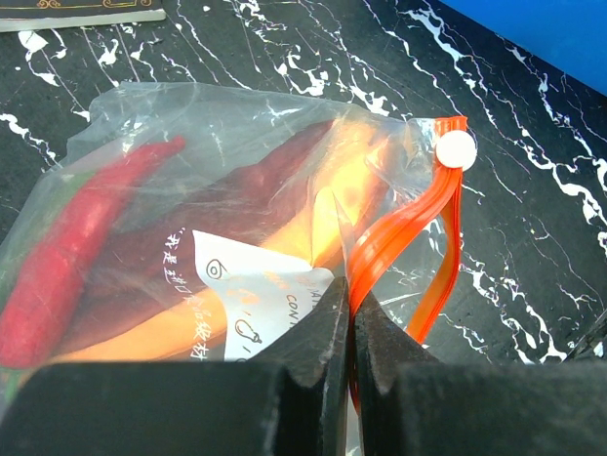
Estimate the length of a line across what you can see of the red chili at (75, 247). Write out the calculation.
Physical span ≈ 16.0 cm
Edge pixels: (1, 365), (139, 147)
Span in pixels = √((139 - 1)² + (365 - 147)²) = 258 px
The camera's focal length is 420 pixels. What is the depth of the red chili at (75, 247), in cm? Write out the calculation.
Distance = focal length × physical span / span in pixels = 420 × 16.0 / 258 = 26.0 cm
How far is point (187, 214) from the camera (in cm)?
29.9
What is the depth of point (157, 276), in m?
0.29
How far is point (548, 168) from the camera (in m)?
0.39
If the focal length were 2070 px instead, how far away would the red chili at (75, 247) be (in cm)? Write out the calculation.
Distance = focal length × physical span / span in pixels = 2070 × 16.0 / 258 = 128.4 cm
